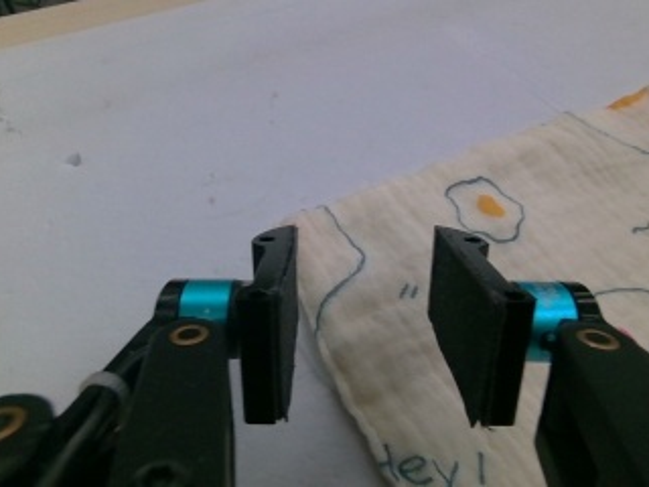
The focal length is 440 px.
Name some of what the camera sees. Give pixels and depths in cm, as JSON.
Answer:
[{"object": "cloth", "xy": [605, 183], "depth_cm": 16.7}]

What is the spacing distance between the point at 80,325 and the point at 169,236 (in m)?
0.038

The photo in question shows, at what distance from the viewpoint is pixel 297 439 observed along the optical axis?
11.3 centimetres

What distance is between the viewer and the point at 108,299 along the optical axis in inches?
5.31

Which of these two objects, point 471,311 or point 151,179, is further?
point 151,179

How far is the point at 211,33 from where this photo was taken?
0.220 m

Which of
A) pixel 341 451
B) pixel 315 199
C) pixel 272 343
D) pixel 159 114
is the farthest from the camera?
pixel 159 114

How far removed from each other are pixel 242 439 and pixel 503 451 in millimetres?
67

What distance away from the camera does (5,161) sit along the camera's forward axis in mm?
167

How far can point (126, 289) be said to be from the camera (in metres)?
0.137

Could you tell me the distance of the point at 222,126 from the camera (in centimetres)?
18.0

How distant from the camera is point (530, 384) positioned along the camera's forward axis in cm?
10.4

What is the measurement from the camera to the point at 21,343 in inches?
4.96

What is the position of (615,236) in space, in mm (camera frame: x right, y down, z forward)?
(101, -2, 152)

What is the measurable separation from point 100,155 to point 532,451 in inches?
6.90

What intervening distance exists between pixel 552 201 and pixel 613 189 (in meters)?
0.026

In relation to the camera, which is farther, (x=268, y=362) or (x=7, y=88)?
(x=7, y=88)

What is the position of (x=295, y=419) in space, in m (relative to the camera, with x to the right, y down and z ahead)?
(-0.008, 0.046, 0.116)
